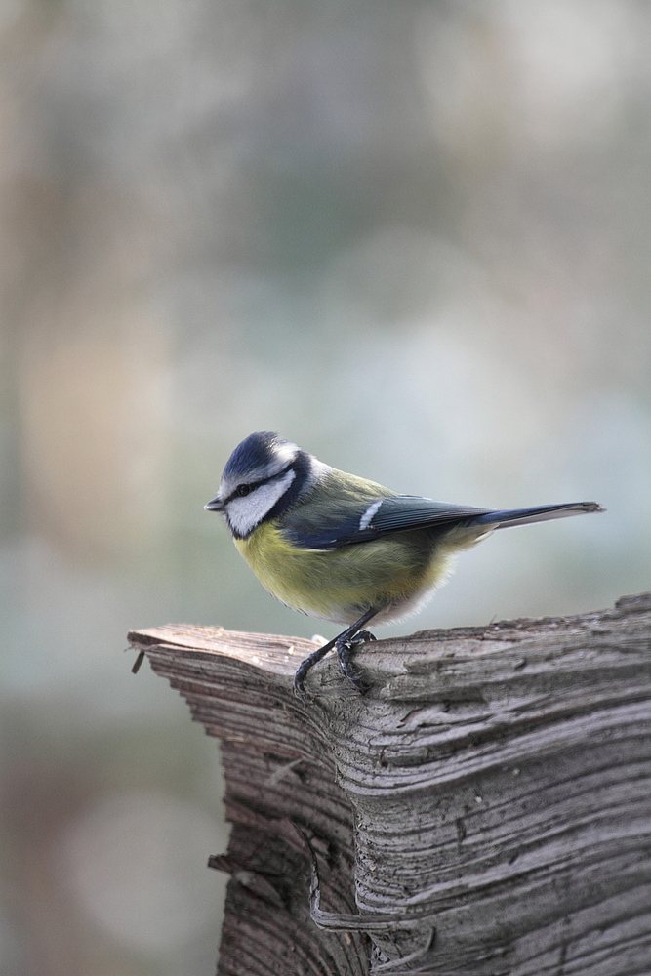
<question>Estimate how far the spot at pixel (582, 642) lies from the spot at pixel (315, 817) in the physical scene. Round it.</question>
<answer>10 cm</answer>
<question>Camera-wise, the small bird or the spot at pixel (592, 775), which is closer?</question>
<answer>the spot at pixel (592, 775)</answer>
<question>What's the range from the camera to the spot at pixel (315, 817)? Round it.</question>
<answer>29 cm</answer>
